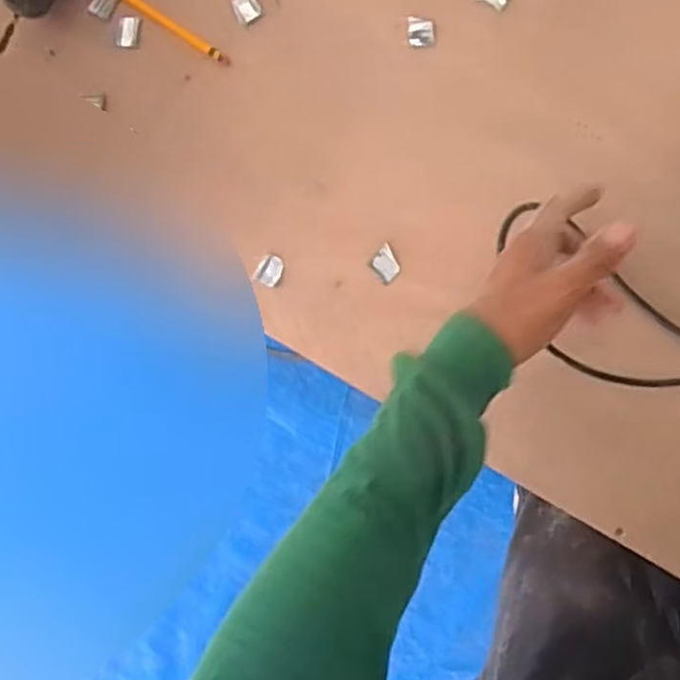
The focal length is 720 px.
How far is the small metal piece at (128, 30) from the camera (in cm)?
63.0
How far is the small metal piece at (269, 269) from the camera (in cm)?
63.4
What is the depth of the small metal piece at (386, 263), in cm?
62.4
